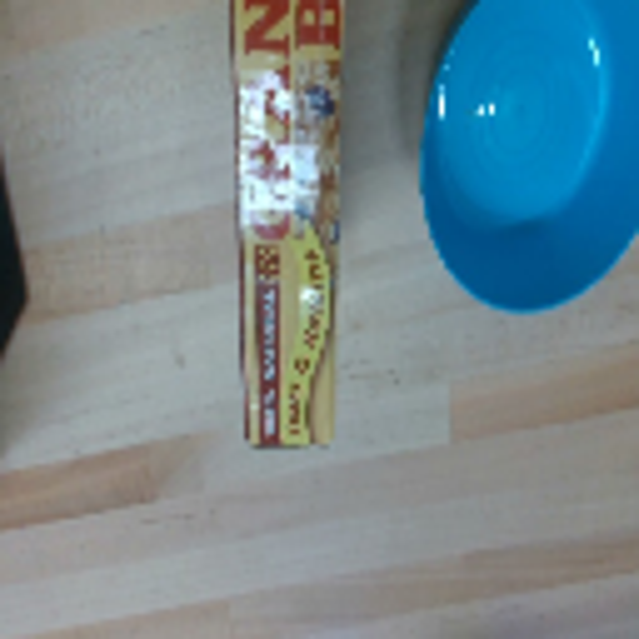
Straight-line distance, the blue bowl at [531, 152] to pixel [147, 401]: 25.2cm.
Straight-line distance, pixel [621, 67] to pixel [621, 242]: 6.6cm.
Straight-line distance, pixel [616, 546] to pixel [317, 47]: 36.4cm.
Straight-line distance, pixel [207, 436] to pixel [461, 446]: 16.6cm.
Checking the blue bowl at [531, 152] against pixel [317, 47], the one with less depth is pixel [317, 47].
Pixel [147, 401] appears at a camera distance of 38.9cm.
